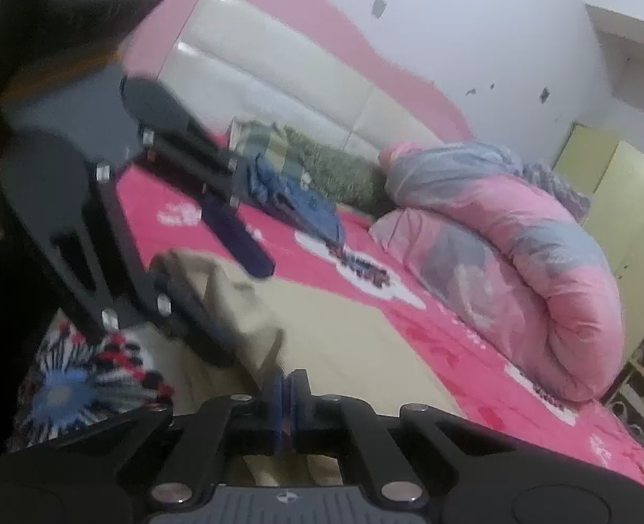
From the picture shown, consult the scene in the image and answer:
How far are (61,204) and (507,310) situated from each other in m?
0.79

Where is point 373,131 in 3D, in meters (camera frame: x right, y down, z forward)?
(0.181, -0.452, 1.310)

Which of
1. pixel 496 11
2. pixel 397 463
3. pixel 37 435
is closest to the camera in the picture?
pixel 397 463

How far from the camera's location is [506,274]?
0.77 meters

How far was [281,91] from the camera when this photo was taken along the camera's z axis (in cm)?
109.0

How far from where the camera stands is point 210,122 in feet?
3.34

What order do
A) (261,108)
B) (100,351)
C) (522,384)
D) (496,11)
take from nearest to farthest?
(100,351) < (522,384) < (261,108) < (496,11)

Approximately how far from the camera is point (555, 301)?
2.222ft

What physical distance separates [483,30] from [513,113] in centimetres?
49.0

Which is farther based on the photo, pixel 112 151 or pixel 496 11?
pixel 496 11

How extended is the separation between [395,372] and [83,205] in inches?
9.58

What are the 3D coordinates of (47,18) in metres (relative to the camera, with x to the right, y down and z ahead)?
(-0.086, -0.082, 0.086)

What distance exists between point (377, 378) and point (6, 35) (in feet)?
0.91

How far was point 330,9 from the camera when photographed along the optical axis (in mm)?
1069

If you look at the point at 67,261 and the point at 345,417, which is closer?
the point at 345,417

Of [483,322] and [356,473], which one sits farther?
[483,322]

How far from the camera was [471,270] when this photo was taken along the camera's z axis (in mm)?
808

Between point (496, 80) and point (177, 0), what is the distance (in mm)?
1416

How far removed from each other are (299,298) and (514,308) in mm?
590

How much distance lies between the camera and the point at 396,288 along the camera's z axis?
2.356 ft

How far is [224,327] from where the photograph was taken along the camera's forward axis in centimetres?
18.8

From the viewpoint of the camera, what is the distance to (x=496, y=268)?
0.78m

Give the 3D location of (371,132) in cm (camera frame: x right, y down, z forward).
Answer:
(17.6, -44.7, 131.1)
